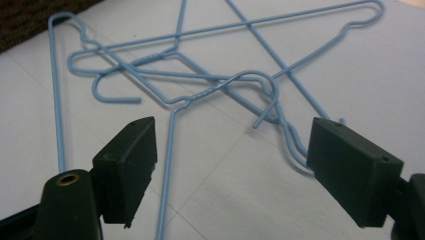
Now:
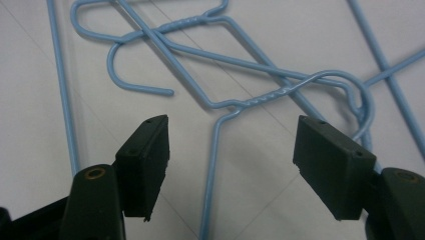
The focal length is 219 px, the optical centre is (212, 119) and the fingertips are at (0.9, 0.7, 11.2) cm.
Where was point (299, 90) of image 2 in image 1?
[230, 87]
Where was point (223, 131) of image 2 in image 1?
[178, 120]
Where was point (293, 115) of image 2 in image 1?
[228, 104]
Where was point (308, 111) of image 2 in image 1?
[238, 100]
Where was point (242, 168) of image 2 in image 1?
[193, 143]
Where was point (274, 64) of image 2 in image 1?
[210, 74]
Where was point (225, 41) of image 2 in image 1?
[176, 66]
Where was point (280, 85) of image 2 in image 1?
[216, 86]
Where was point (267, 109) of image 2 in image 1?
[210, 103]
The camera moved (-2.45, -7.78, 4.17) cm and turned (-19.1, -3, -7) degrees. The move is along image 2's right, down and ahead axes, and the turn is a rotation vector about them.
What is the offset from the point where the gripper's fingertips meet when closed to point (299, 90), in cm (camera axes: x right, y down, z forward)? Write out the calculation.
In image 1: (230, 87)
Lens distortion: small
With the camera's turn undone = (230, 87) rotated by (19.1, 3, 7) degrees = (253, 9)
Shift in y = 9 − 90 = -81 px
Pixels from centre = 9 − 119 = -110 px
Depth = (focal length × move down − pixels from centre × move ahead) ÷ shift = (219 × (-7.78) − (-110) × 4.17) ÷ (-81) = (-1703.82 − (-458.7)) ÷ (-81) = -1245.12 ÷ (-81) = 15.4 cm
Right of the camera = (x − centre x) × depth ÷ focal length = (299 − 212) × 15.4 ÷ 219 = 6.1 cm
Down from the camera = (y − centre y) × depth ÷ focal length = (90 − 119) × 15.4 ÷ 219 = -2.0 cm
Offset = (right, down, depth) − fingertips = (6.1, -2.0, 15.4) − (0.9, 0.7, 11.2) = (5.2, -2.7, 4.2) cm
Is that point where the fingertips would close? no
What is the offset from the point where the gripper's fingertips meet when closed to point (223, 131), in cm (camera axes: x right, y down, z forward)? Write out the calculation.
In image 1: (178, 120)
Lens distortion: small
With the camera's turn undone = (178, 120) rotated by (19.1, 3, 7) degrees = (193, 41)
Shift in y = 41 − 131 = -90 px
Pixels from centre = 41 − 119 = -78 px
Depth = (focal length × move down − pixels from centre × move ahead) ÷ shift = (219 × (-7.78) − (-78) × 4.17) ÷ (-90) = (-1703.82 − (-325.26)) ÷ (-90) = -1378.56 ÷ (-90) = 15.3 cm
Right of the camera = (x − centre x) × depth ÷ focal length = (223 − 212) × 15.3 ÷ 219 = 0.8 cm
Down from the camera = (y − centre y) × depth ÷ focal length = (131 − 119) × 15.3 ÷ 219 = 0.8 cm
Offset = (right, down, depth) − fingertips = (0.8, 0.8, 15.3) − (0.9, 0.7, 11.2) = (-0.1, 0.1, 4.1) cm
Is that point where the fingertips would close? no
